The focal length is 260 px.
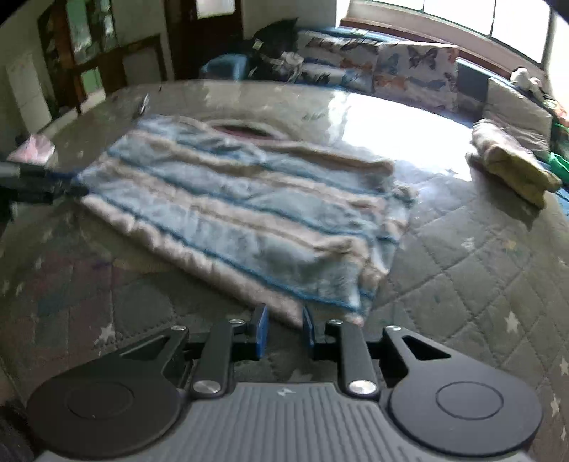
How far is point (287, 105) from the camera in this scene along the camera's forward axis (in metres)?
0.436

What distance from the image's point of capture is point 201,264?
205mm

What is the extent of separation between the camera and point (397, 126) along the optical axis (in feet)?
1.280

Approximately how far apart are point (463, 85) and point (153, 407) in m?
2.115

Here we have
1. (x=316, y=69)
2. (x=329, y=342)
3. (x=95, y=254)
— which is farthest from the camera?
(x=316, y=69)

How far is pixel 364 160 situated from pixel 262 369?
23.4cm

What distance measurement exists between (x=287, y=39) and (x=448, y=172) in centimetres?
179.9

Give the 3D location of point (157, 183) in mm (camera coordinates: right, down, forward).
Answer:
(-153, -75, 287)

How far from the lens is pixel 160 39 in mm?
1840

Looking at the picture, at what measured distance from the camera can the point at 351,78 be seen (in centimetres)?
138.7

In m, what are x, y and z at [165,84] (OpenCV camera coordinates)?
(-0.337, -0.459, 0.593)

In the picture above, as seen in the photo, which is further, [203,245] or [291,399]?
[203,245]

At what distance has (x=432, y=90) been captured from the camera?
1.313m

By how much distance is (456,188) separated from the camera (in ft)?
0.945

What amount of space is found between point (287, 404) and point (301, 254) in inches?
6.12

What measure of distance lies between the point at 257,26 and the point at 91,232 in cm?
222.9

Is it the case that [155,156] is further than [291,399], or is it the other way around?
[155,156]

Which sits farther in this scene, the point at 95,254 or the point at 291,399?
the point at 95,254

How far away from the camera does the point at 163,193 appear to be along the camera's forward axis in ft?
0.904

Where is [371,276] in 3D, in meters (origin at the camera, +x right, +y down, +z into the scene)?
(0.063, 0.022, 0.183)

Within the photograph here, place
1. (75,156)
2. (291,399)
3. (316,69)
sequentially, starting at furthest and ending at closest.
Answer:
(316,69), (75,156), (291,399)

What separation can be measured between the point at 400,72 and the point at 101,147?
1748mm

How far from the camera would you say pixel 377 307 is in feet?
0.634
